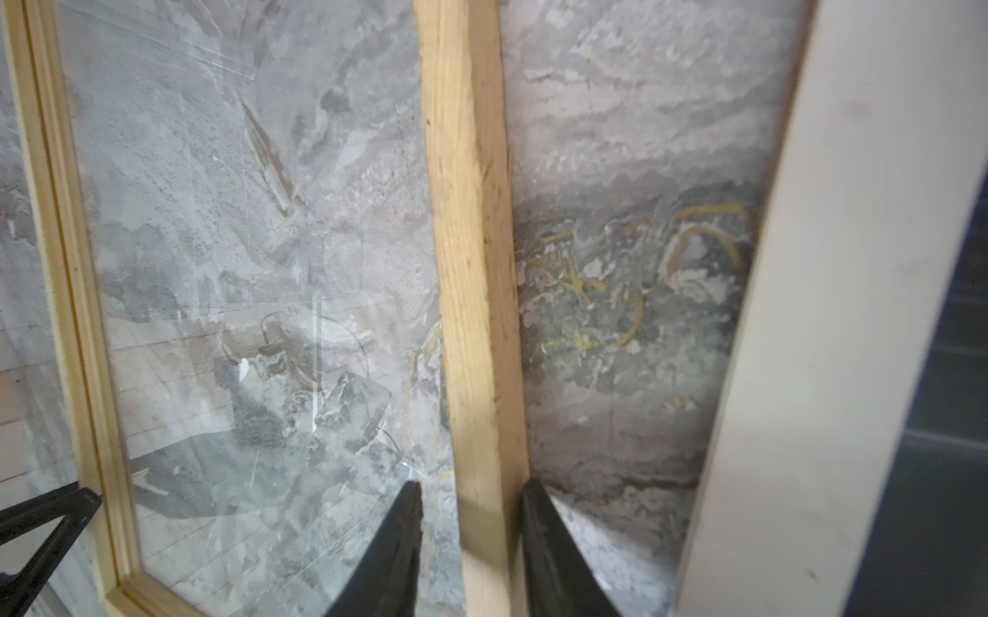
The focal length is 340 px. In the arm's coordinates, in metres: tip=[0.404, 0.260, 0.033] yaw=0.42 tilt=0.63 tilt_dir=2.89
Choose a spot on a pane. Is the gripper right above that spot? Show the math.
Pane: pixel (251, 148)
Spot straight below the gripper: (466, 499)
Offset right in the image ≈ -0.110 m
Offset up in the image ≈ 0.107 m
Image right, in the arm's axes = (cos(yaw), sin(yaw)) = (cos(0.42), sin(0.42)) = (0.913, 0.408)
Image up, in the arm's axes = (-sin(yaw), cos(yaw)) = (-0.408, 0.913)
Move = offset right × image right + offset up × image up = -0.110 × (0.913, 0.408) + 0.107 × (-0.408, 0.913) = (-0.144, 0.053) m
Goal = tip + move = (0.404, 0.260) + (-0.144, 0.053) = (0.260, 0.313) m
Distance to move = √((-0.144)² + 0.053²) = 0.153 m
Lined up (within 0.02 m)? 0.153 ≥ 0.02, so no
